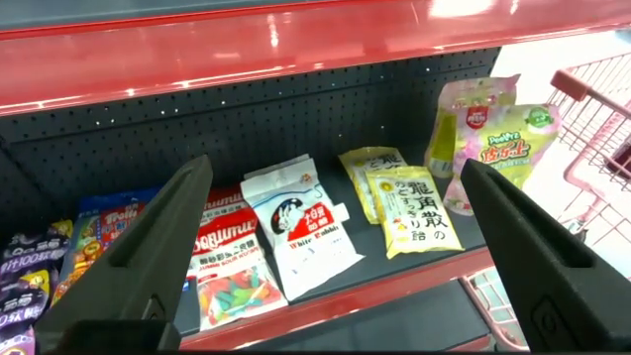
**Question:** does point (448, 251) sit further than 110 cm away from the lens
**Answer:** no

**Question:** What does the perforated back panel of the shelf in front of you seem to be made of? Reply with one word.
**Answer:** Metal

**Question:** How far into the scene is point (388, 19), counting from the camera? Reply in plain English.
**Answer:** I'd estimate 20.9 cm.

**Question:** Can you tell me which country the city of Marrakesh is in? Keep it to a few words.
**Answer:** Morocco

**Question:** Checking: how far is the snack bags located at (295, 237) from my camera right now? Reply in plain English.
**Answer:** Looks like 52.4 cm.

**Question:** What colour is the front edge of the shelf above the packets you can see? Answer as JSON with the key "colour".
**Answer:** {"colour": "red"}

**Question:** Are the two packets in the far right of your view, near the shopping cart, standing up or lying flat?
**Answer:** Standing up

